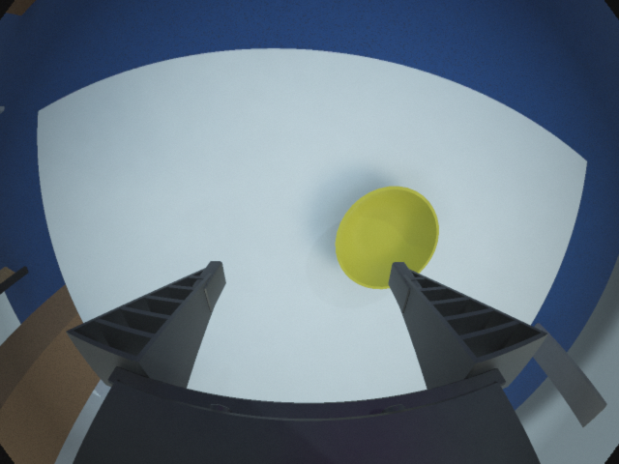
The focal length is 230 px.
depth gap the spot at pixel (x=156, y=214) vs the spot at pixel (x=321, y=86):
0.038 m
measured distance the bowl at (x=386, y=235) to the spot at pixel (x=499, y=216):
0.166 m
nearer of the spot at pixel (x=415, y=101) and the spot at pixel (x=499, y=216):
the spot at pixel (x=415, y=101)
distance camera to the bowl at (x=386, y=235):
0.229 m
